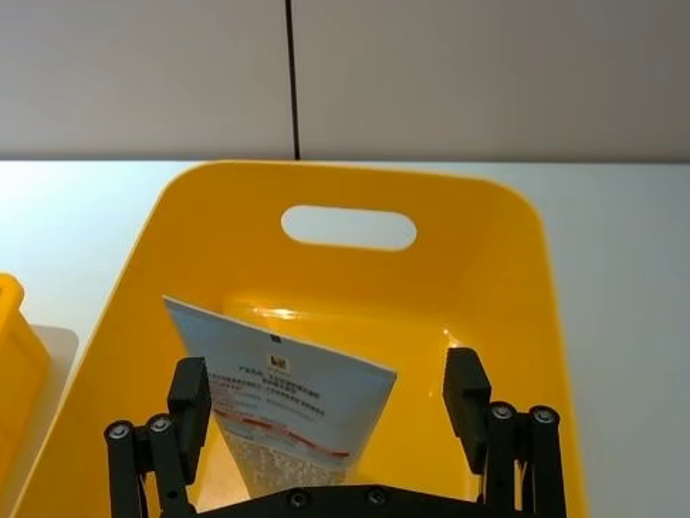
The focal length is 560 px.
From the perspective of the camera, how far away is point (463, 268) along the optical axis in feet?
1.193

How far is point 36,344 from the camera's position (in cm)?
34.4

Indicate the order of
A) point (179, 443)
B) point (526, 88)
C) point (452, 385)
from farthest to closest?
point (526, 88), point (452, 385), point (179, 443)

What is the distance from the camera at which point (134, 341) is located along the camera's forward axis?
0.904ft

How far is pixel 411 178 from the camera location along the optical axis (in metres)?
0.322

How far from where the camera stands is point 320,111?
18.92 inches

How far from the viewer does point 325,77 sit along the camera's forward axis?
455 millimetres

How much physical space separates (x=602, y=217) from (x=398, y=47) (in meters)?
0.220

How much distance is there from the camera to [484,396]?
0.168 m

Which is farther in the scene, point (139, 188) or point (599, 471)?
point (139, 188)

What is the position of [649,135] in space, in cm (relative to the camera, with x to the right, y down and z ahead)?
(25.7, -10.4, 49.5)

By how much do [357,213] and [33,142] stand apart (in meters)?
0.306

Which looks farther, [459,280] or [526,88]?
[526,88]

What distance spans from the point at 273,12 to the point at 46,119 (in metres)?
0.228

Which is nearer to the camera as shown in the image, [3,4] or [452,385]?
[452,385]

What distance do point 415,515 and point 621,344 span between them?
1.106ft

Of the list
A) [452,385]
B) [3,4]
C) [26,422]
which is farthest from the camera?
[3,4]

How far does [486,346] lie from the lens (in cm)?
36.2

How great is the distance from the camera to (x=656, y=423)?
14.33 inches

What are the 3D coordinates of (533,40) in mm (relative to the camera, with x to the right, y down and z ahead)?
(139, -162, 432)

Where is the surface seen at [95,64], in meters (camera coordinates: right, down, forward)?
(-0.199, -0.156, 0.438)

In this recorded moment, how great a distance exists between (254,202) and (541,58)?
259 millimetres

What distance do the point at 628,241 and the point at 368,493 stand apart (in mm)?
410
